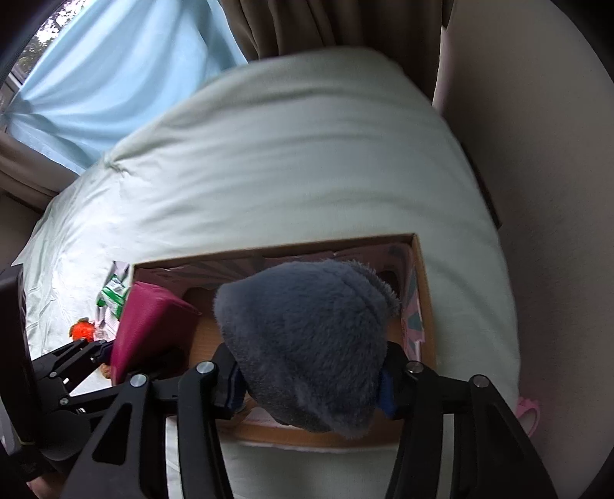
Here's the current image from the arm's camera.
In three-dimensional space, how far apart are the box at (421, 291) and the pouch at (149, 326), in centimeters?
17.8 cm or so.
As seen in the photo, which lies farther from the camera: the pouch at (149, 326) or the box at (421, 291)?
The box lies farther out.
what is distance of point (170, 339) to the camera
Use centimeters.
Approximately 13.4 cm.
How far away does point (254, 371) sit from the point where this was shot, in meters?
Maybe 0.082 m.
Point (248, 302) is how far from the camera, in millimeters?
89 mm.
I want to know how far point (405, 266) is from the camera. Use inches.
I'd estimate 7.2 in.
